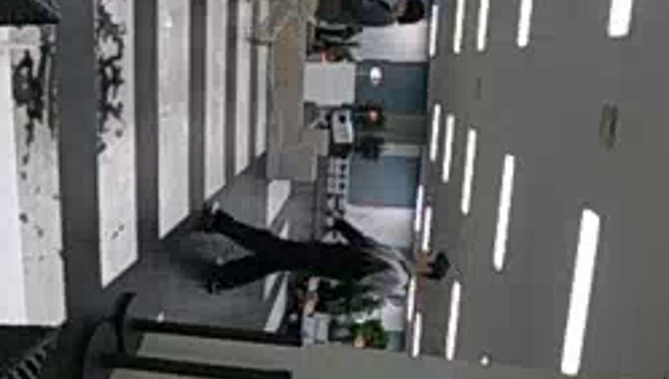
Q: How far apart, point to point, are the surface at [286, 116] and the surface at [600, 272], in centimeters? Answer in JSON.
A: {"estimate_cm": 408.8}
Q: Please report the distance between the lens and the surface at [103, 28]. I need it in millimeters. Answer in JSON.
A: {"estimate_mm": 2376}
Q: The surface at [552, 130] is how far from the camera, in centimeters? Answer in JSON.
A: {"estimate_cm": 518.0}
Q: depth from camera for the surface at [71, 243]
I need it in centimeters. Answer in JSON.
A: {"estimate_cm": 223.3}
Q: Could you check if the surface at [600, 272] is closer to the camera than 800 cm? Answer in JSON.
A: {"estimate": true}
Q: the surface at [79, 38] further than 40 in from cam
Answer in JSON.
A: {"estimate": true}
